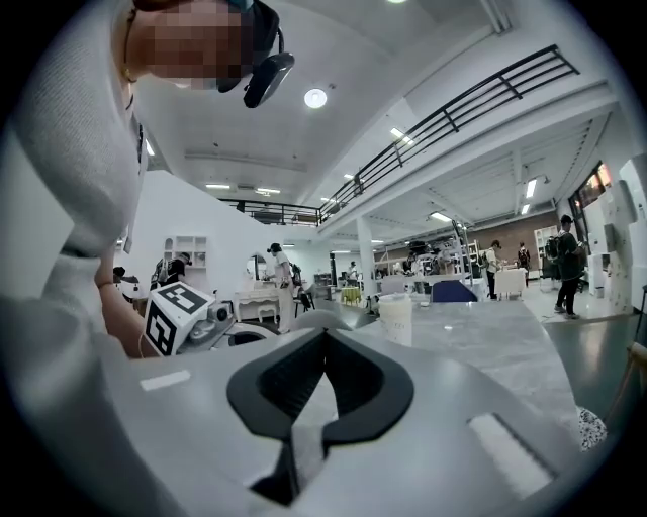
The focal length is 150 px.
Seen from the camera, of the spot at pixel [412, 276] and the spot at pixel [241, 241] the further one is the spot at pixel [241, 241].
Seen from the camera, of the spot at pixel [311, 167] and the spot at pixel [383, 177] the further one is the spot at pixel [311, 167].
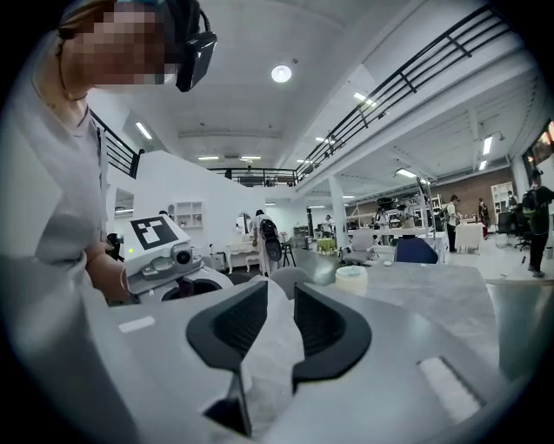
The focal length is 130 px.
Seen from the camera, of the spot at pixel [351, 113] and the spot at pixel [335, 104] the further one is the spot at pixel [335, 104].
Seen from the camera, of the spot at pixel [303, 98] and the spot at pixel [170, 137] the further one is the spot at pixel [170, 137].
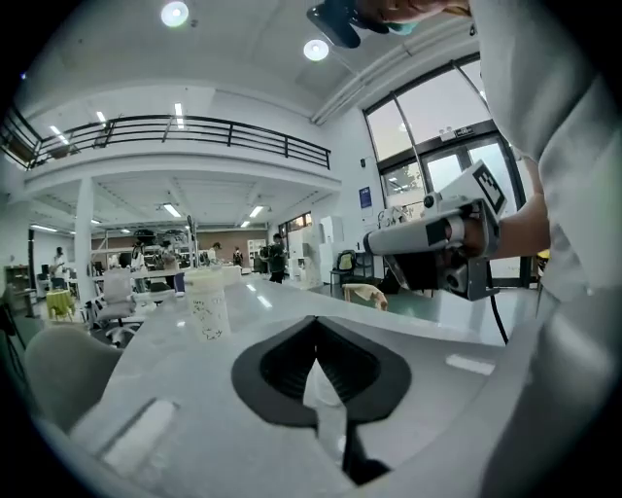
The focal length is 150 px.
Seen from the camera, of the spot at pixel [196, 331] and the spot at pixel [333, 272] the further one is the spot at pixel [333, 272].
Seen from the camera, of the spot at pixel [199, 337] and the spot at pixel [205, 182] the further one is the spot at pixel [205, 182].
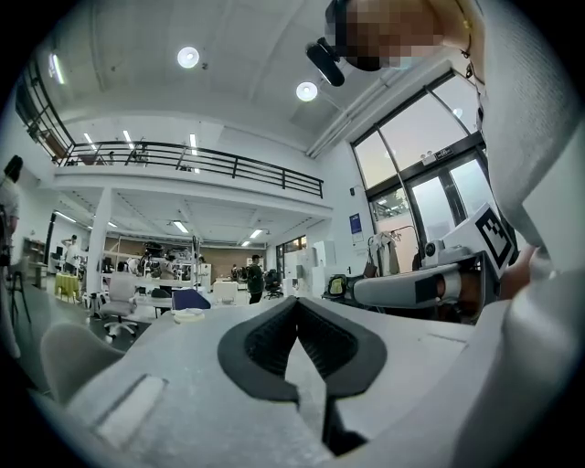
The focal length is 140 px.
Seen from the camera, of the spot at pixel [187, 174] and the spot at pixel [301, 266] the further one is the spot at pixel [301, 266].
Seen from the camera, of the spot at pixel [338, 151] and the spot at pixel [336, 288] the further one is the spot at pixel [338, 151].
